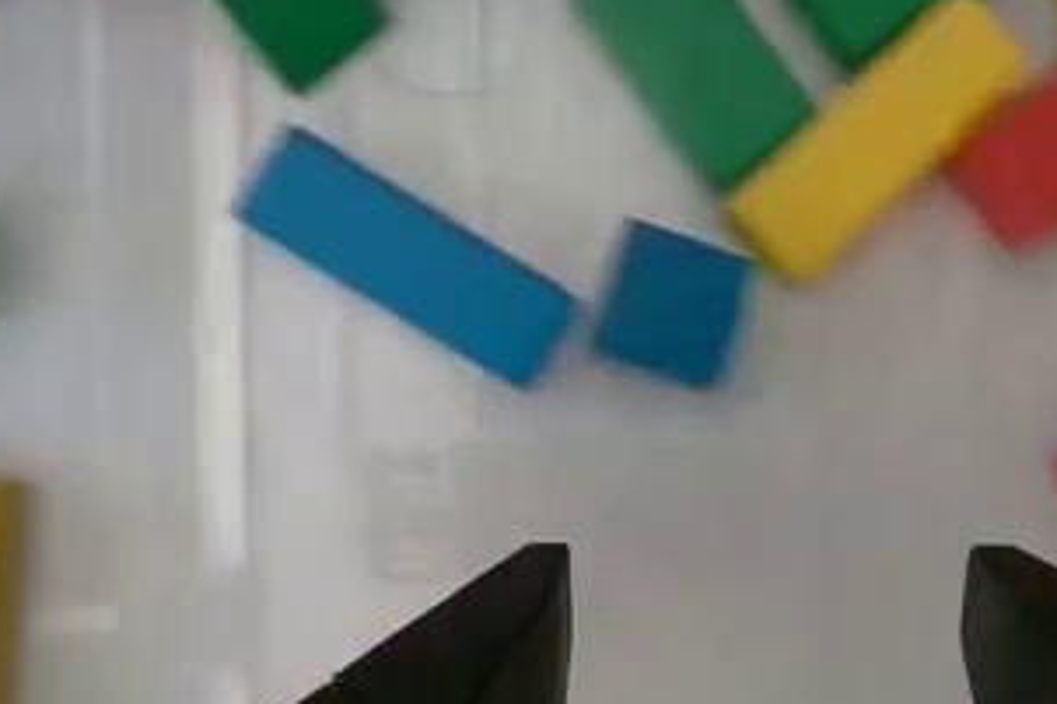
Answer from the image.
Prompt: Suppose something hits the blue cube seen at (670, 302) on the side opposite the blue bar. Does the blue cube seen at (670, 302) move left or right in the image?
a: left
b: right
Response: a

Prompt: Would a coin placed midway between the blue bar and the blue cube seen at (670, 302) be on the right of the blue cube seen at (670, 302) in the photo?
a: no
b: yes
Response: a

